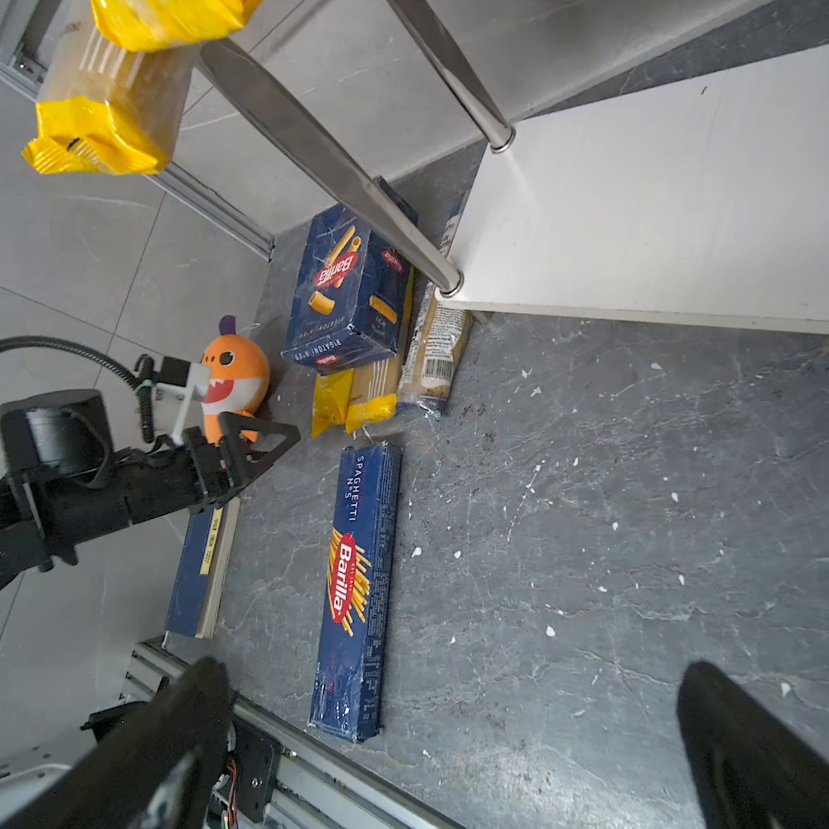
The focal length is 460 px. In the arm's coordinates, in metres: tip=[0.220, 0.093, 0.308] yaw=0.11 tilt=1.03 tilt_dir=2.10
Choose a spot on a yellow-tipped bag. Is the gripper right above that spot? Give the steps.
Yellow-tipped bag: pixel (109, 105)
Going straight down, the gripper lands at: (696, 653)
Offset right in the picture ≈ -0.123 m
Offset up in the picture ≈ 0.196 m
Picture right, in the arm's axes = (cos(yaw), sin(yaw)) = (cos(0.11), sin(0.11)) = (0.994, 0.110)
Picture up, in the arm's axes = (-sin(yaw), cos(yaw)) = (-0.110, 0.994)
Move = offset right · picture right + offset up · picture up = -0.123 · (0.994, 0.110) + 0.196 · (-0.110, 0.994) = (-0.144, 0.181) m
Target = tip + move = (0.220, 0.093) + (-0.144, 0.181) = (0.076, 0.274) m
Length of the move = √((-0.144)² + 0.181²) = 0.231 m
Lined up (within 0.02 m)? 0.231 ≥ 0.02, so no
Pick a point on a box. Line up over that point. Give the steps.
Box: pixel (349, 671)
Going straight down, the gripper lands at: (696, 653)
Offset right in the picture ≈ -0.303 m
Offset up in the picture ≈ -0.013 m
Picture right, in the arm's axes = (cos(yaw), sin(yaw)) = (cos(0.11), sin(0.11)) = (0.994, 0.110)
Picture up, in the arm's axes = (-sin(yaw), cos(yaw)) = (-0.110, 0.994)
Move = offset right · picture right + offset up · picture up = -0.303 · (0.994, 0.110) + (-0.013) · (-0.110, 0.994) = (-0.300, -0.046) m
Target = tip + move = (0.220, 0.093) + (-0.300, -0.046) = (-0.080, 0.047) m
Length of the move = √((-0.300)² + (-0.046)²) = 0.304 m
Already lined up (within 0.02 m)? 0.304 ≥ 0.02, so no
